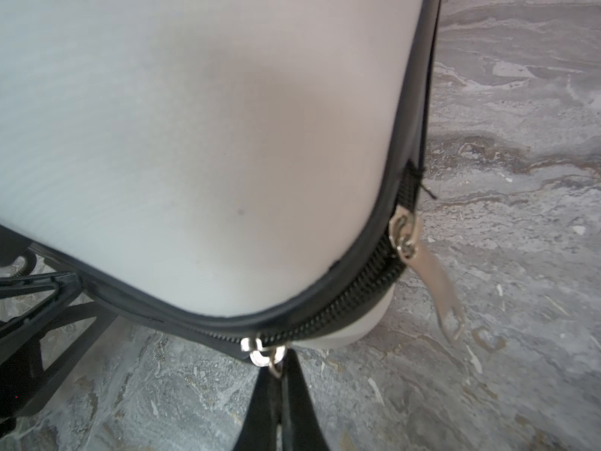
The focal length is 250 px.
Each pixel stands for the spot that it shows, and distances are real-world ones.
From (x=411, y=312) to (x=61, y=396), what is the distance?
0.300 m

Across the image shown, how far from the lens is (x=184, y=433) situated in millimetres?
165

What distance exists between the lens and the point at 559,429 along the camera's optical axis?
12.9 centimetres

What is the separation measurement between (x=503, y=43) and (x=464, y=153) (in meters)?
0.148

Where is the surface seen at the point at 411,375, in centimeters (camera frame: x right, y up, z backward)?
(6.2, -8.0, -15.2)

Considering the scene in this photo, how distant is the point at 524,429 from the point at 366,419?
7.1 centimetres

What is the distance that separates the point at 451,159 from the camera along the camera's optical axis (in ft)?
0.719

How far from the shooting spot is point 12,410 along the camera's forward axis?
144 millimetres

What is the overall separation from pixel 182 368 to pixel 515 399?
0.673 ft

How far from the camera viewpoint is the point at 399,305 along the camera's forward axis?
0.566ft

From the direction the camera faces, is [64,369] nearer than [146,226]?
No

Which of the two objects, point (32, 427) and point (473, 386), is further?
point (32, 427)

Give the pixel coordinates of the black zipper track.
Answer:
[341, 312]

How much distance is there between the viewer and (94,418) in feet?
0.615

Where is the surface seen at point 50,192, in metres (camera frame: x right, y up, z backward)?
(-0.049, 0.006, -0.044)

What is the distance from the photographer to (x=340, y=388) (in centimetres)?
15.6

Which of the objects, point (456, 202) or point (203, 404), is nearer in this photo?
point (203, 404)

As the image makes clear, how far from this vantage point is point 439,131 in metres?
0.238
